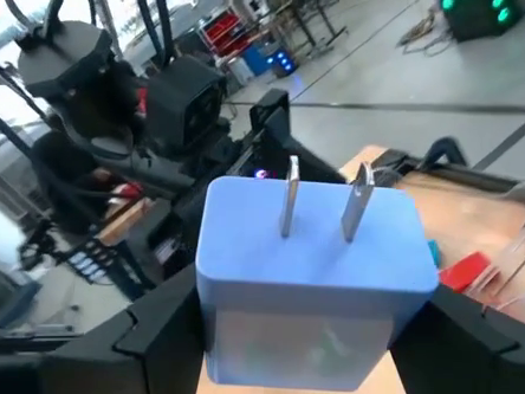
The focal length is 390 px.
The distance separating the lilac plug block located at (313, 282) from the fingertips is 0.034 meters.
